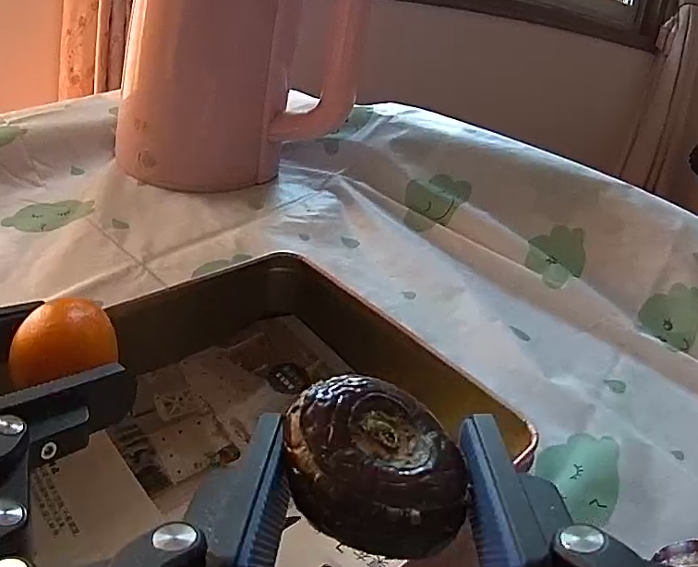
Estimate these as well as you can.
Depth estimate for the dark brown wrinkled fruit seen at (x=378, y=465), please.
About 10 cm.
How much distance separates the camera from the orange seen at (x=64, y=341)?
It's 14 cm away.
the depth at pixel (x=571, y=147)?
Close to 193 cm.
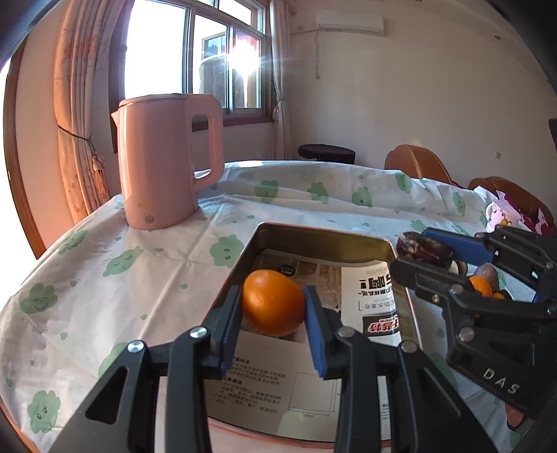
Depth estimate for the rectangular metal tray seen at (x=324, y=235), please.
About 23 cm.
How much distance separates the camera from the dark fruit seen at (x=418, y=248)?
It's 10 cm away.
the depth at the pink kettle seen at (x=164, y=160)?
Close to 28 cm.
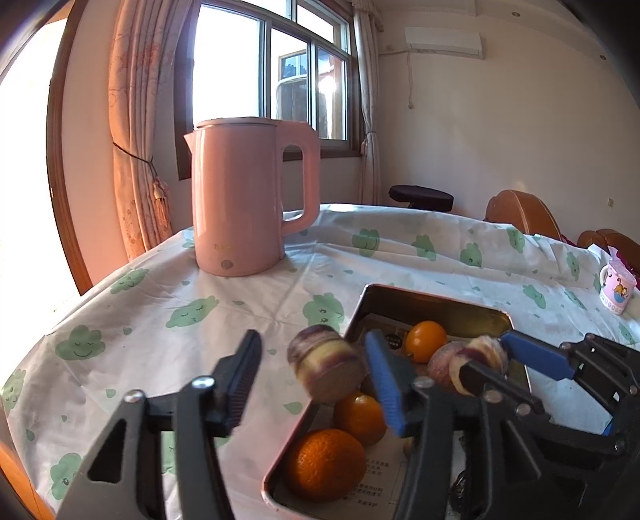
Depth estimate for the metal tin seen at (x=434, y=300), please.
About 21 cm.
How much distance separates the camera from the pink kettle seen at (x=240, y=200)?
It's 30 cm away.
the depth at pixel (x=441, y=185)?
Close to 211 cm.
